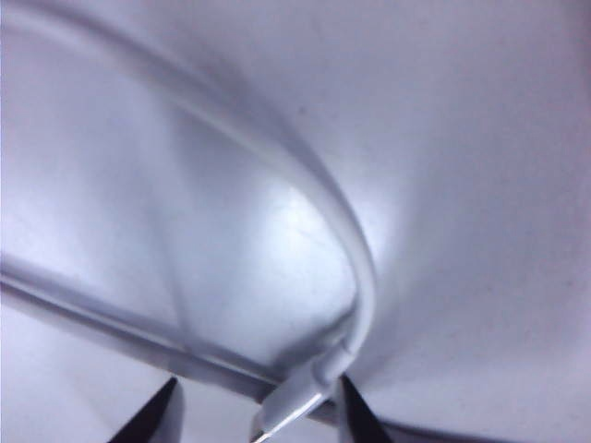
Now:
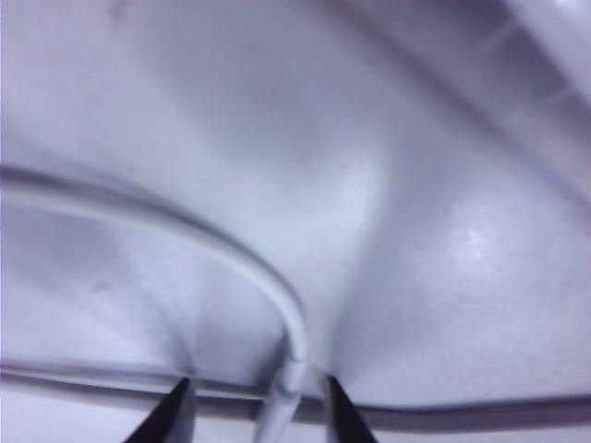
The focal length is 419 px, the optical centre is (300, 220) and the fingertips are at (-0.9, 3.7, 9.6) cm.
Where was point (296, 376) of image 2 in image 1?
[340, 367]
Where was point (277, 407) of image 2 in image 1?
[309, 392]
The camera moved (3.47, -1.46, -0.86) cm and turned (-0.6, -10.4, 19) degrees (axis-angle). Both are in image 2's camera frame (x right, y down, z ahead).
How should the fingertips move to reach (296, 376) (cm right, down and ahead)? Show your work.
Match in image 1: (340, 367)
Lens distortion: small
Corrected for the turn = (340, 367) rotated by (0.6, 10.4, -19) degrees = (465, 334)
Shift in x = 465 - 296 = 169 px
Pixels from centre = 465 - 300 = 165 px
Depth = (focal length · move right - pixels from centre · move ahead) / shift = (419 · 3.47 - 165 · (-0.86)) / 169 = (1453.93 - (-141.9)) / 169 = 1595.83 / 169 = 9.4 cm
Right of the camera = (x - centre x) · depth / focal length = (296 - 300) · 9.4 / 419 = -0.1 cm
Down from the camera = (y - centre y) · depth / focal length = (376 - 220) · 9.4 / 419 = 3.5 cm
Offset = (right, down, depth) - fingertips = (-0.1, 3.5, 9.4) - (-0.9, 3.7, 9.6) = (0.8, -0.2, -0.2) cm
Between the fingers? yes
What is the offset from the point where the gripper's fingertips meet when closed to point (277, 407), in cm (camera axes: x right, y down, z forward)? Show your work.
Match in image 1: (309, 392)
Lens distortion: small
Corrected for the turn = (309, 392) rotated by (0.6, 10.4, -19) degrees = (442, 367)
Shift in x = 442 - 277 = 165 px
Pixels from centre = 442 - 300 = 142 px
Depth = (focal length · move right - pixels from centre · move ahead) / shift = (419 · 3.47 - 142 · (-0.86)) / 165 = (1453.93 - (-122.12)) / 165 = 1576.05 / 165 = 9.6 cm
Right of the camera = (x - centre x) · depth / focal length = (277 - 300) · 9.6 / 419 = -0.5 cm
Down from the camera = (y - centre y) · depth / focal length = (407 - 220) · 9.6 / 419 = 4.3 cm
Offset = (right, down, depth) - fingertips = (-0.5, 4.3, 9.6) - (-0.9, 3.7, 9.6) = (0.4, 0.6, 0.0) cm
Between the fingers? yes
